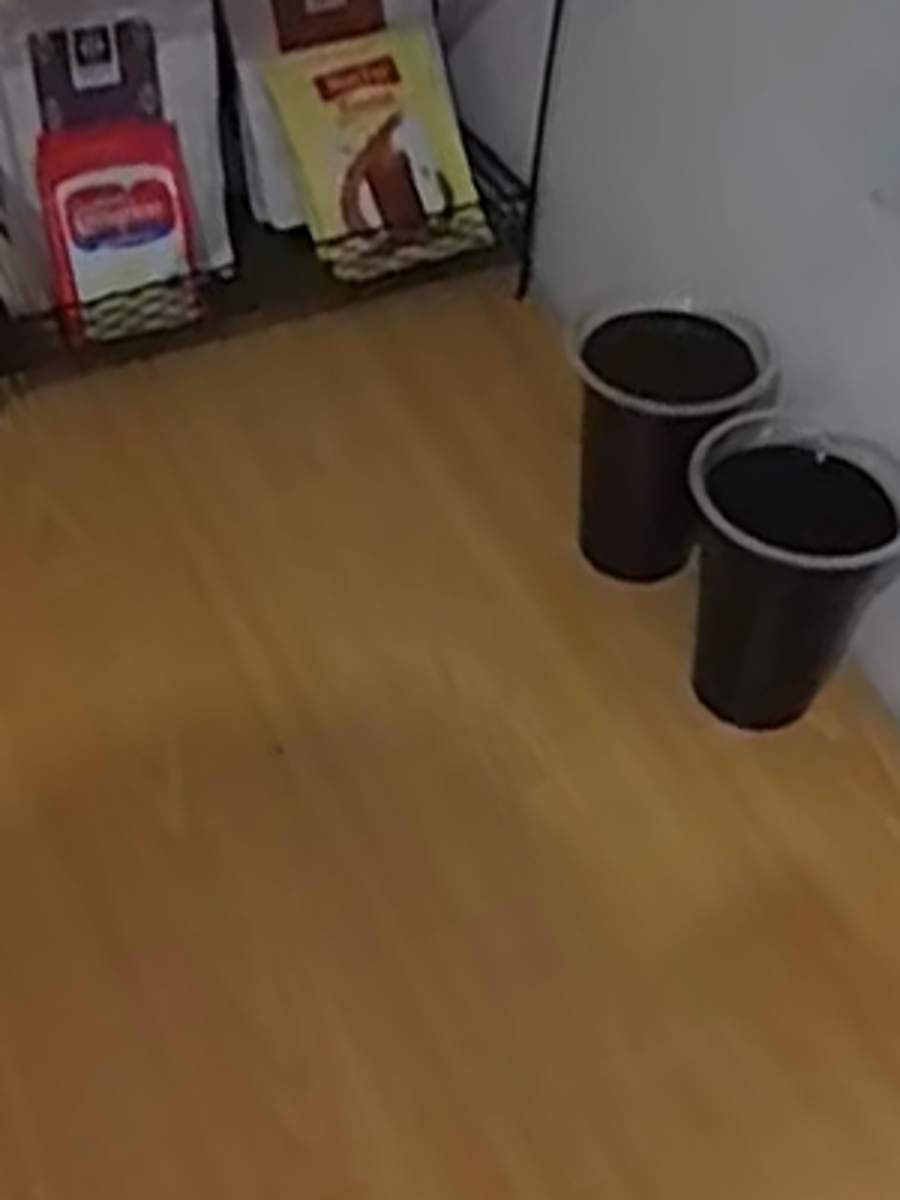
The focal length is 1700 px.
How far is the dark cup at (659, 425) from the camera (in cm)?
74.8
